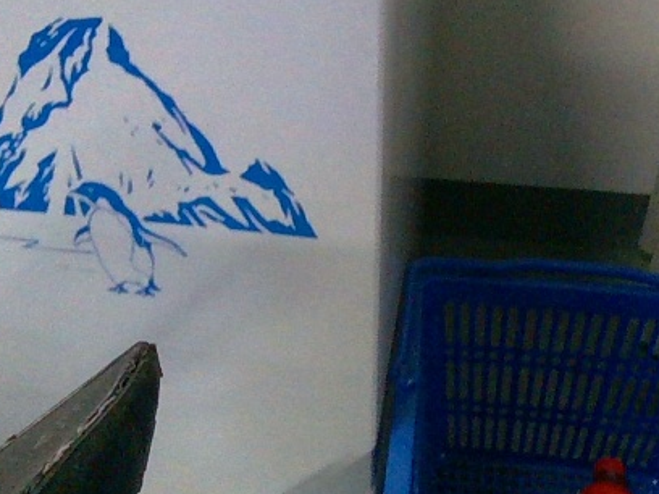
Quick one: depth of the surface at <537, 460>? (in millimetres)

Somewhere near 715 mm.

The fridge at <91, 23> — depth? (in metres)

That's 0.316 m.

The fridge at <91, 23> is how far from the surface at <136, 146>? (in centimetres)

Close to 6.6 cm.

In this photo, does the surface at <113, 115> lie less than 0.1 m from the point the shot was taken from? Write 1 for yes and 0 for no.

0

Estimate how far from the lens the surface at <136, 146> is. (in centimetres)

It's roughly 34.9 cm from the lens.

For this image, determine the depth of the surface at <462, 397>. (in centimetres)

The surface at <462, 397> sits about 69.5 cm away.

